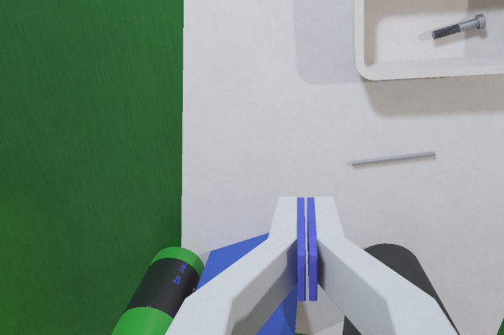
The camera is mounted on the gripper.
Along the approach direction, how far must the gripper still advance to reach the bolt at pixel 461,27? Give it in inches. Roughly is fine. Approx. 6 inches.
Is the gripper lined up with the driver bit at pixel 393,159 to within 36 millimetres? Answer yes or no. No.
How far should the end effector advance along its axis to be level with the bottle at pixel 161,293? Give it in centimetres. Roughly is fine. Approx. 12 centimetres.
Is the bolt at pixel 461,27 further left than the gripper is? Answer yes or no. No.
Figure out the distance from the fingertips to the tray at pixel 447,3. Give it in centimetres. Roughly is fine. Approx. 19 centimetres.
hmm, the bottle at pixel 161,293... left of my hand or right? Left.
